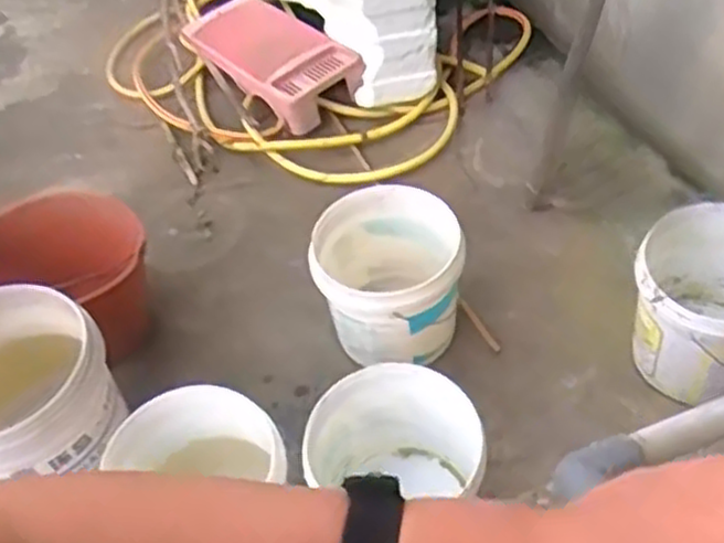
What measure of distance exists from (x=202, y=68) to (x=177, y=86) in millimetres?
93

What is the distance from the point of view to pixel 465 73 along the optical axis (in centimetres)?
216.5

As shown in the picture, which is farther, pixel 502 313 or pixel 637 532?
pixel 502 313

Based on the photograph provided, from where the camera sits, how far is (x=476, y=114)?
210.1 cm

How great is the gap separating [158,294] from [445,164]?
2.383 feet

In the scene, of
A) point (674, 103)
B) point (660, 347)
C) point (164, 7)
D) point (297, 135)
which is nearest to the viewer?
point (660, 347)

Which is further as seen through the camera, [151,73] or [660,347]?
[151,73]

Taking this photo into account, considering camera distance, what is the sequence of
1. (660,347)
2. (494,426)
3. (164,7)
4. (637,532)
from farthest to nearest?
(164,7) → (494,426) → (660,347) → (637,532)

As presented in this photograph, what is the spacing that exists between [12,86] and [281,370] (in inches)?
63.35

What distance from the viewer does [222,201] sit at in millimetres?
1981

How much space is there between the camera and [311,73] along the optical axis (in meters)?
2.08

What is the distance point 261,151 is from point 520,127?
25.37 inches

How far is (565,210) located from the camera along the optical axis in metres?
1.84

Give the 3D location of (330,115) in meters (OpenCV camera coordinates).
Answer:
(-0.079, -0.392, 2.104)

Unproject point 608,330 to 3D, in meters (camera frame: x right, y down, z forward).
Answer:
(0.479, 0.115, 1.611)

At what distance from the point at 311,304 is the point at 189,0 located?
1231mm

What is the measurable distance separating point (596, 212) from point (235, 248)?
81.3 centimetres

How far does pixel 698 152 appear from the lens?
176.0cm

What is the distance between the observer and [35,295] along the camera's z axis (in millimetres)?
1388

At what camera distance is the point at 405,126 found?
6.751 feet

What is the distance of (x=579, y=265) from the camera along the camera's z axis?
173.6cm

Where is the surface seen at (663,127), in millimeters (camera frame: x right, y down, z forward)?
(669, -319, 1834)

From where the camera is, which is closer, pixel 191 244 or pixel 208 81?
pixel 191 244
